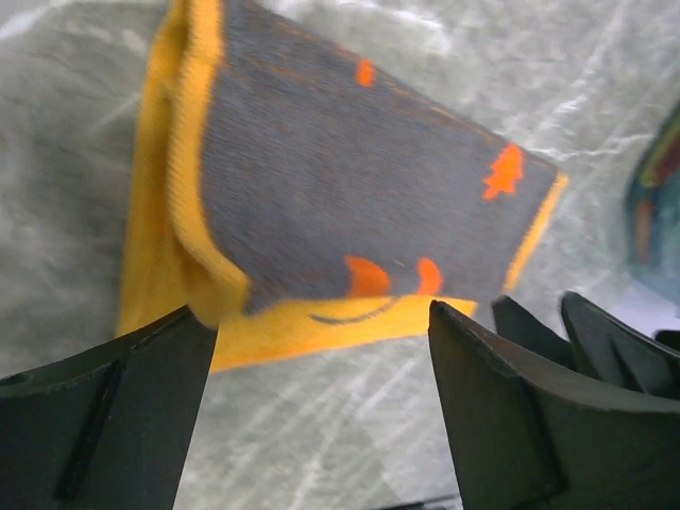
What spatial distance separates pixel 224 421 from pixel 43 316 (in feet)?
0.369

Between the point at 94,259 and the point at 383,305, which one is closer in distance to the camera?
the point at 94,259

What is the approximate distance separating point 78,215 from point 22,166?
2.1 centimetres

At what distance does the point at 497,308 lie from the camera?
1.026 feet

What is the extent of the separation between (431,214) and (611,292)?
1.754 ft

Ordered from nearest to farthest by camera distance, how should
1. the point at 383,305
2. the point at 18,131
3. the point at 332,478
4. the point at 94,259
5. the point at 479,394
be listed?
the point at 479,394 < the point at 18,131 < the point at 94,259 < the point at 383,305 < the point at 332,478

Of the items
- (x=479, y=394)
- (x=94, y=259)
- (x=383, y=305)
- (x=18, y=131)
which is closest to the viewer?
(x=479, y=394)

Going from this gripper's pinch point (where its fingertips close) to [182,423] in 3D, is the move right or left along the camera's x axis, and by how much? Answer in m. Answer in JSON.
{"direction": "left", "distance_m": 0.038}

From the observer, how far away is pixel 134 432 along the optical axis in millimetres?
89

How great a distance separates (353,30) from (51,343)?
0.544 ft

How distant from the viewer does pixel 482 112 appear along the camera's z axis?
0.241 metres

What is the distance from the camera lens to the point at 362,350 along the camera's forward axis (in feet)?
0.894

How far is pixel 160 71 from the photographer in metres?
0.129

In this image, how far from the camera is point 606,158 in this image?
38.2 centimetres

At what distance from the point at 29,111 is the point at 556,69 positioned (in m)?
0.286

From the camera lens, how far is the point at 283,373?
0.769 feet

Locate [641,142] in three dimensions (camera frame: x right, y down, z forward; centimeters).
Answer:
(30.8, -11.7, 41.9)

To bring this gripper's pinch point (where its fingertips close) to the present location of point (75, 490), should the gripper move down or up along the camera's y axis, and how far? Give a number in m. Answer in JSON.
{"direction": "down", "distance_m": 0.024}

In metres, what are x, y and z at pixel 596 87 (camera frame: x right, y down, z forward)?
(0.195, -0.129, 0.311)

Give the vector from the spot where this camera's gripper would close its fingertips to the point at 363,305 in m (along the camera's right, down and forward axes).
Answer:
(0.020, 0.010, 0.090)

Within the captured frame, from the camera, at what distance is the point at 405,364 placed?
318 millimetres

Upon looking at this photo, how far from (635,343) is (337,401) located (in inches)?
7.37

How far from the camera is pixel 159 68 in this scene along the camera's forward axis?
0.129 metres

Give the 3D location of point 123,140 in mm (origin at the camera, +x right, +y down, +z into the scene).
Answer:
(-70, -38, 134)

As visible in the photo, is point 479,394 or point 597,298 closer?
point 479,394

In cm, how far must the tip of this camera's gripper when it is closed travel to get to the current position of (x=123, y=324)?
7.6

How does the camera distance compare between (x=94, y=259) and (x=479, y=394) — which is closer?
(x=479, y=394)
